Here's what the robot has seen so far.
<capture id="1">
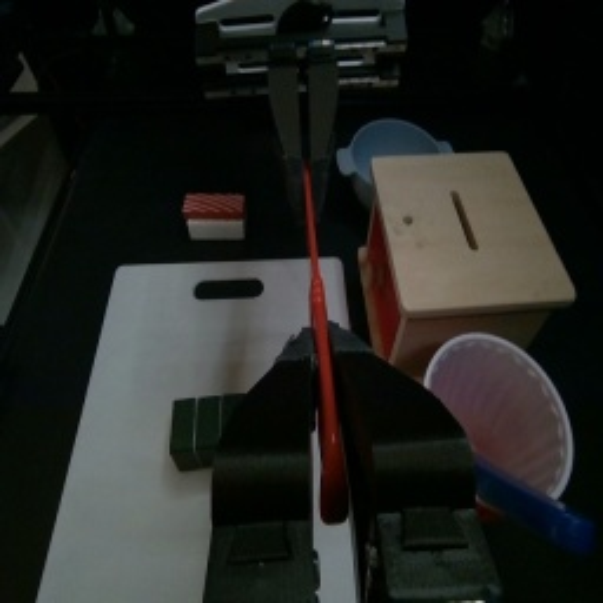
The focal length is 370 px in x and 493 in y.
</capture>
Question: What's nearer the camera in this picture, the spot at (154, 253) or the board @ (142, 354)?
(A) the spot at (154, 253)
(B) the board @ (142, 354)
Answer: (B) the board @ (142, 354)

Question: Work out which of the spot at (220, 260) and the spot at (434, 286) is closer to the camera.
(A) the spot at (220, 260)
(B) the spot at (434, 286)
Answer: (B) the spot at (434, 286)

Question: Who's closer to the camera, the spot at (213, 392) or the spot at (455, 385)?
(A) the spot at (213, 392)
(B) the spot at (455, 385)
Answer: (B) the spot at (455, 385)

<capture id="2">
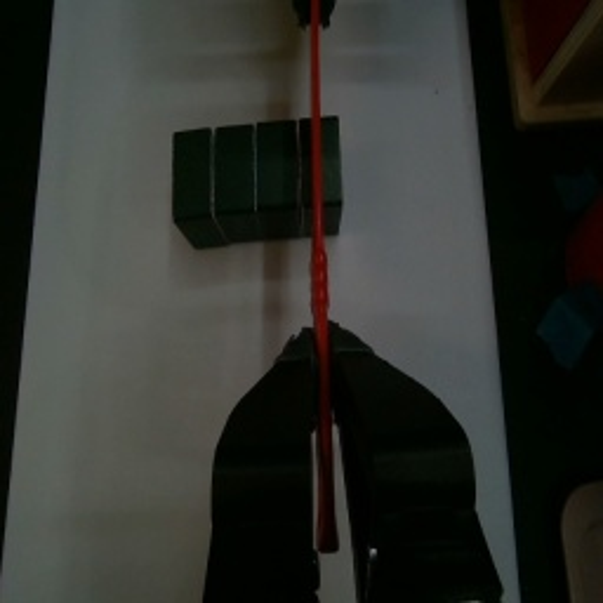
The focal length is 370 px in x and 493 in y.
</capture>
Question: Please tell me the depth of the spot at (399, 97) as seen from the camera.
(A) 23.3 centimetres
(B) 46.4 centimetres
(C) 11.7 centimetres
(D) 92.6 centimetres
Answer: (A) 23.3 centimetres

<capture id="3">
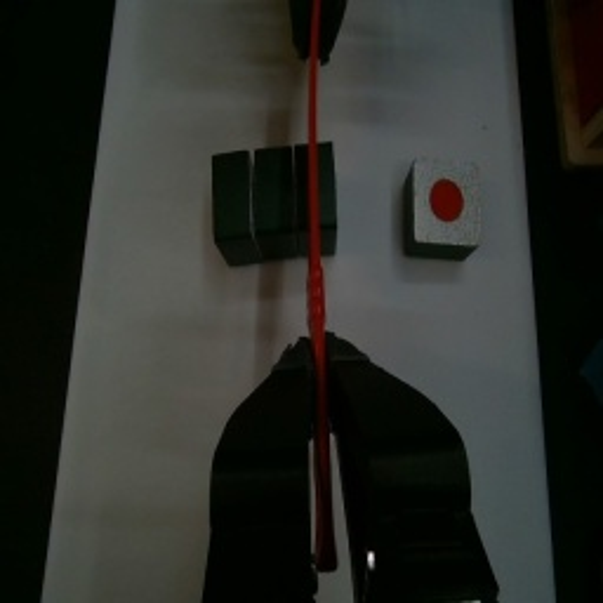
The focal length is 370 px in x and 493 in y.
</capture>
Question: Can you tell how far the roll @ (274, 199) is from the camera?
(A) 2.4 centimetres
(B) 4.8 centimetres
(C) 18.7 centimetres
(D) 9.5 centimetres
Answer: (C) 18.7 centimetres

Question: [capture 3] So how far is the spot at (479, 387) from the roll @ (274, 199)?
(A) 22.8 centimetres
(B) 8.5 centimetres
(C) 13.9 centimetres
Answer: (C) 13.9 centimetres

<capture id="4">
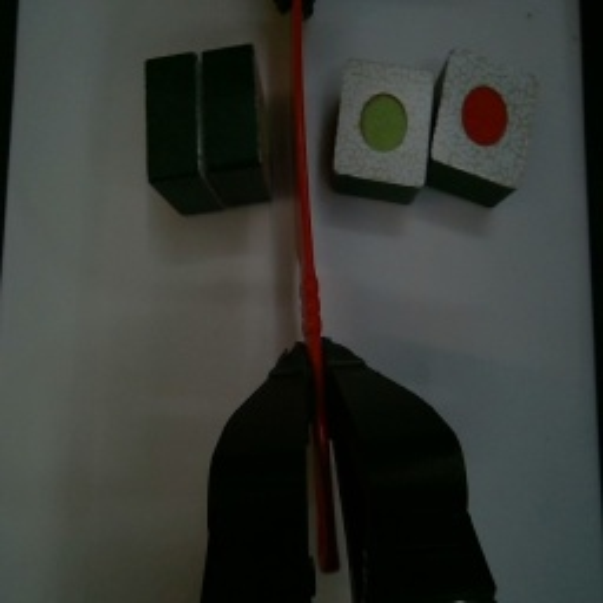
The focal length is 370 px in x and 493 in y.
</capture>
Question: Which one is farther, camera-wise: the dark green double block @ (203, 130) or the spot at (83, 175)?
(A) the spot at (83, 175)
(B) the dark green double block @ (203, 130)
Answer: (A) the spot at (83, 175)

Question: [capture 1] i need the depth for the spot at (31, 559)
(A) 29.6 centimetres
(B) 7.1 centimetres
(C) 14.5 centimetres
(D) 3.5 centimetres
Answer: (A) 29.6 centimetres

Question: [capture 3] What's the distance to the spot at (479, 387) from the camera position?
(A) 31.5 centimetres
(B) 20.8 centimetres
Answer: (B) 20.8 centimetres

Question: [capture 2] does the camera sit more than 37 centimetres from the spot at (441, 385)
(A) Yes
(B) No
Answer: (B) No

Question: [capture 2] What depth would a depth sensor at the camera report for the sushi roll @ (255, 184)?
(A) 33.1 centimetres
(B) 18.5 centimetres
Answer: (B) 18.5 centimetres

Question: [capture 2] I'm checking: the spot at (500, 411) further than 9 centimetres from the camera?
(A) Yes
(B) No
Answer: (A) Yes

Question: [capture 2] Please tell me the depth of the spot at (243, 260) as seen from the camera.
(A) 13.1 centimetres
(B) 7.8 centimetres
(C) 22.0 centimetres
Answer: (C) 22.0 centimetres

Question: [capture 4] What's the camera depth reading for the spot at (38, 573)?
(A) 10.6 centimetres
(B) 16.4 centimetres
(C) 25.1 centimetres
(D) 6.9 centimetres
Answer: (B) 16.4 centimetres

